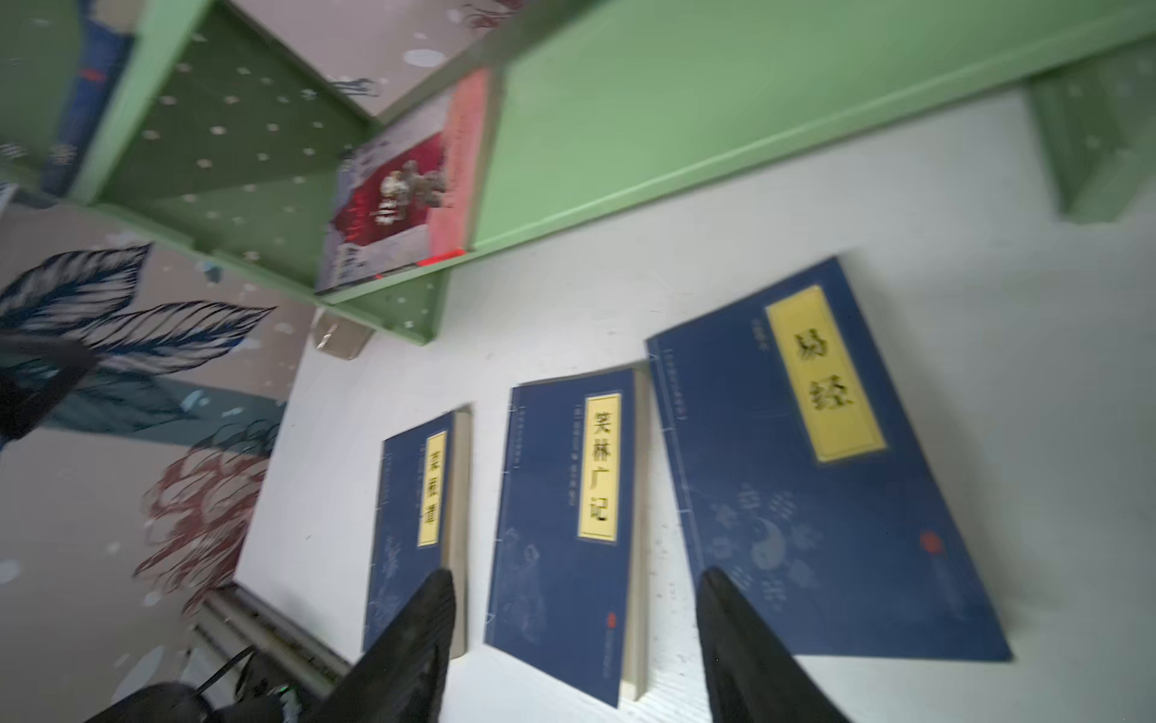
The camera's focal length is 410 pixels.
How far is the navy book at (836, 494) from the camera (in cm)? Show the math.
Real size ≈ 12.8 cm
Edge pixels: (689, 560), (923, 456)
Size in the image = √((923 − 689)² + (560 − 456)²) = 256 px
Depth = focal length × real size / size in the image = 410 × 12.8 / 256 = 20.5 cm
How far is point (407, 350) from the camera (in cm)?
49.0
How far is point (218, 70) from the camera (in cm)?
32.5
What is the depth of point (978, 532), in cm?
18.4
